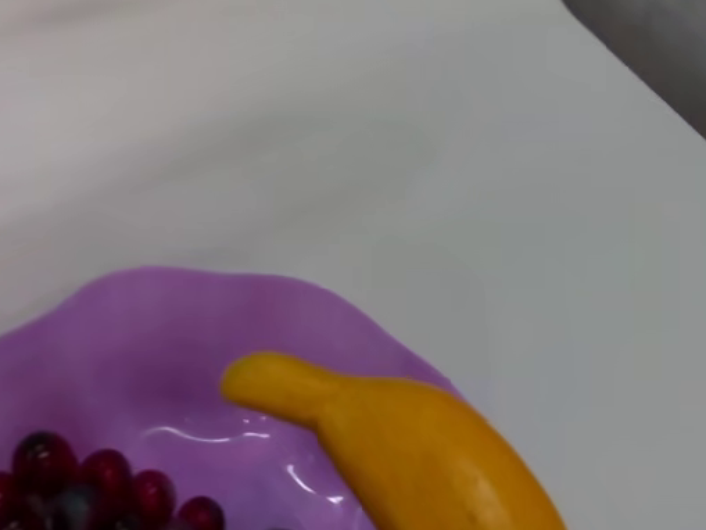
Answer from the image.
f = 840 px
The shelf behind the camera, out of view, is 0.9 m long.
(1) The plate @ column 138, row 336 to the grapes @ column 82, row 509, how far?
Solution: ~7.0 centimetres
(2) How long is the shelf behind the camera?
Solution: The shelf behind the camera is 0.9 m long.
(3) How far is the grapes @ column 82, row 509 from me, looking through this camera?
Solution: Roughly 26.8 centimetres.
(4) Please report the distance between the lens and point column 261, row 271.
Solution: It's 38.3 centimetres away.
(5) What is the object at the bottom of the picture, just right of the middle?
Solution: It is a yellow-orange banana, which looks like a toy or fake one.
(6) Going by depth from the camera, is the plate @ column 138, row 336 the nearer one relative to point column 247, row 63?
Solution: yes
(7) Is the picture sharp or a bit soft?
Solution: The picture is a bit soft and blurry, without much fine detail.
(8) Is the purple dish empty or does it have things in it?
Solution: It has things in it.
